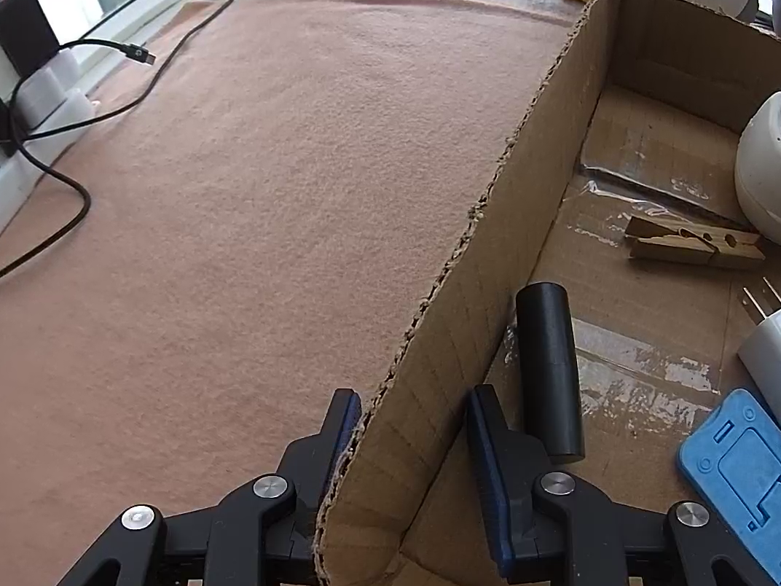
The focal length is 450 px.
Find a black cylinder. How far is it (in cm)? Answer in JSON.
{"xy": [548, 370], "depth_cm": 11.8}
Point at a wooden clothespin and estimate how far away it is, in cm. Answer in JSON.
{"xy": [692, 246], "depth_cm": 14.2}
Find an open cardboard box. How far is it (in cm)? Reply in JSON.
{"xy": [499, 210], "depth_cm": 10.6}
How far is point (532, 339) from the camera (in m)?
0.124
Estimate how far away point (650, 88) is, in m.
0.203
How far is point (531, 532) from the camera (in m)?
0.070
